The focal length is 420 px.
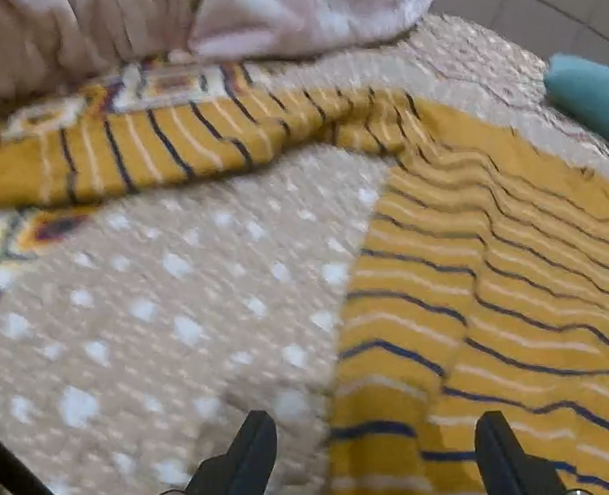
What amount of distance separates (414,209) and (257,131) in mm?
128

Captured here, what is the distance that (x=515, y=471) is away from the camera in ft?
0.240

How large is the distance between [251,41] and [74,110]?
0.226 meters

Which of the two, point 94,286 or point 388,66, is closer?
point 94,286

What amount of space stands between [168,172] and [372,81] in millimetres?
345

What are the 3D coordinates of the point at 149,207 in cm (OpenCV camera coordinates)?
(-9.8, -2.7, 25.0)

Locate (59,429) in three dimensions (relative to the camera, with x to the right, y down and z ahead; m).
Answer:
(-0.107, 0.070, 0.142)

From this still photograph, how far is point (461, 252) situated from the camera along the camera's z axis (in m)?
0.253

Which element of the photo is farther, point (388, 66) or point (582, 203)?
point (388, 66)

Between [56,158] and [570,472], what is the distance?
15.26 inches

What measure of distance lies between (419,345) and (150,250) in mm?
152

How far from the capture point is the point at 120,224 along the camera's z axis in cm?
23.2

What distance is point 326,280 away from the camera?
23.7 cm

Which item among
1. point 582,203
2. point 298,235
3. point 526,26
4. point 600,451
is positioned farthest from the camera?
point 526,26

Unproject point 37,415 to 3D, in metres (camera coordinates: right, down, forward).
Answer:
(-0.120, 0.065, 0.143)

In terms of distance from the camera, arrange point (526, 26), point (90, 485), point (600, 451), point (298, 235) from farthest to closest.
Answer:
point (526, 26) > point (298, 235) > point (600, 451) > point (90, 485)

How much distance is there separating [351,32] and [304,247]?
0.476 m

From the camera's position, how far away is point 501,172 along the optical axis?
14.87 inches

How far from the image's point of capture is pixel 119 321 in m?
0.182

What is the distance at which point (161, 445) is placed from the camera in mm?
147

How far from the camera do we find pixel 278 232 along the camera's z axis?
0.262 metres

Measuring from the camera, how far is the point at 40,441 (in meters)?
0.136

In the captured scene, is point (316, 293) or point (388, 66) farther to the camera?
point (388, 66)
